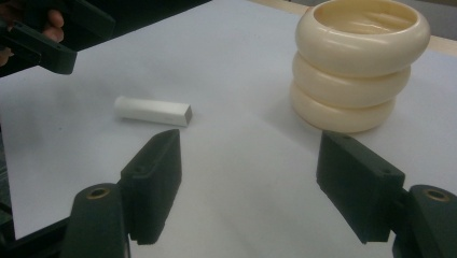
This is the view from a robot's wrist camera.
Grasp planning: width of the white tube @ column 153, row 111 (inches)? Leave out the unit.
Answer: 1.0
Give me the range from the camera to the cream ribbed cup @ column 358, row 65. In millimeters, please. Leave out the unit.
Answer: 179
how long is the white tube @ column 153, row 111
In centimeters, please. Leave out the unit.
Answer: 9.2
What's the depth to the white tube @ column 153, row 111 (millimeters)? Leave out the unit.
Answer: 265
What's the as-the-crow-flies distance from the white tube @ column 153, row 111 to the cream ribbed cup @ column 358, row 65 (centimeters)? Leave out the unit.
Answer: 20.6
